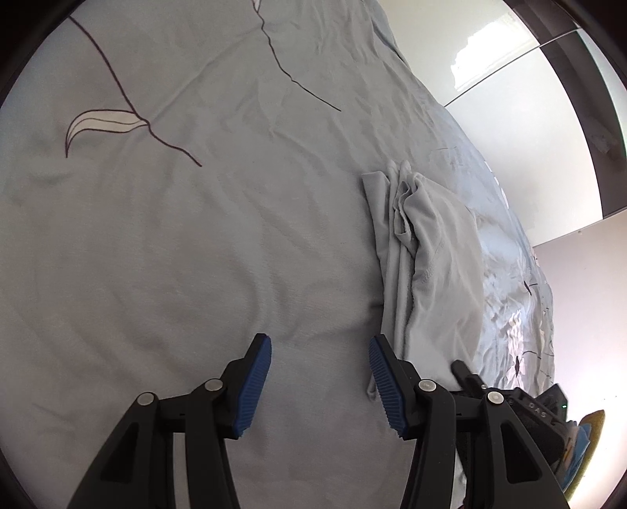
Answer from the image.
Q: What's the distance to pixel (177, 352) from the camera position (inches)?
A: 4.3
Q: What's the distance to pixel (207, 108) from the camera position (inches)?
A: 5.6
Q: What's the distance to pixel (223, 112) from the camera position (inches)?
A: 5.9
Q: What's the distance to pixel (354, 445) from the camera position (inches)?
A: 5.6
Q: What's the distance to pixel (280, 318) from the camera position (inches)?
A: 5.6
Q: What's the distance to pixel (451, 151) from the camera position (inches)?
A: 14.9
